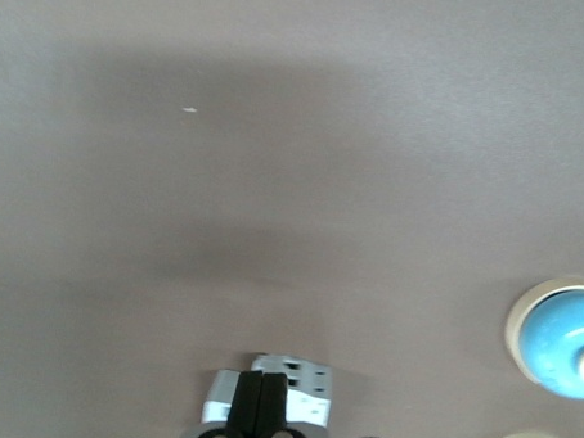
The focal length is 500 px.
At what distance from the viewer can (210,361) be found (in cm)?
30.9

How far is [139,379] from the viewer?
1.037ft

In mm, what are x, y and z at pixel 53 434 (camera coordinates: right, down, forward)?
(-159, 144, 331)

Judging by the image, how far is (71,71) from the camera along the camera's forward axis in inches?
10.81

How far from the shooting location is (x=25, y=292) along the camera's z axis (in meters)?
0.308

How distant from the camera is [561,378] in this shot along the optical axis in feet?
0.841

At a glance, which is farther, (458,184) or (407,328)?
(407,328)

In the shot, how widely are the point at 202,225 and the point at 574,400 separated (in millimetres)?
246

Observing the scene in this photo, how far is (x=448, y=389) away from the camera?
11.86 inches

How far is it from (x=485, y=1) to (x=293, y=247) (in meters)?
0.164

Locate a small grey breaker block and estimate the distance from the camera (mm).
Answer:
(308,392), 274 mm

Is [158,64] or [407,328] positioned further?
[407,328]

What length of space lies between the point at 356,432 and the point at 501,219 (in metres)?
0.159

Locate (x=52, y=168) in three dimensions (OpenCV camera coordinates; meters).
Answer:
(-0.139, -0.029, 0.289)

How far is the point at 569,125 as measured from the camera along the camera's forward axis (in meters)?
0.260

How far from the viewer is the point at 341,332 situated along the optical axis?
0.298m

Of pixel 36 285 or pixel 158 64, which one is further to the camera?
pixel 36 285

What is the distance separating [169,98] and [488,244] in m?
0.196
